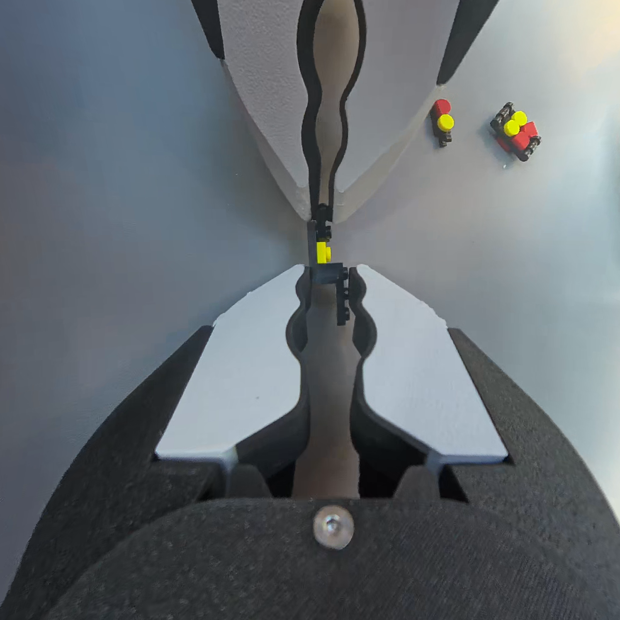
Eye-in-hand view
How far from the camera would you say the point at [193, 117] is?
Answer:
~13.9cm.
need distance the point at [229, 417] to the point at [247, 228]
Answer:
~9.1cm.
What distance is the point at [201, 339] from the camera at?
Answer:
~9.2cm.
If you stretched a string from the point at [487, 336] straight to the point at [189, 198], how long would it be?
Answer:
~15.4cm.
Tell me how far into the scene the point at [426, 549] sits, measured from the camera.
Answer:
~4.8cm.
